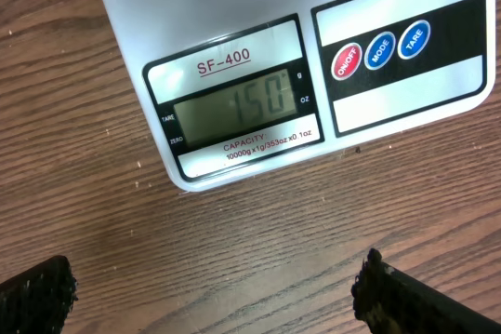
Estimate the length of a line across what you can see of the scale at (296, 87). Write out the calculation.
Physical span ≈ 15.5 cm
Opposite edges: (137, 94), (488, 94)
Apparent span = 488 − 137 = 351 px
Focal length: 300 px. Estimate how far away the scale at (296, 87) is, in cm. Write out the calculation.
Depth = focal length × physical span / apparent span = 300 × 15.5 / 351 = 13.2 cm
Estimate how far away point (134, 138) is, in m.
0.155
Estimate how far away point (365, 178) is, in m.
0.157
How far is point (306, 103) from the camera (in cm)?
13.4
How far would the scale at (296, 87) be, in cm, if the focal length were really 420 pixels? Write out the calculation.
Depth = focal length × physical span / apparent span = 420 × 15.5 / 351 = 18.5 cm
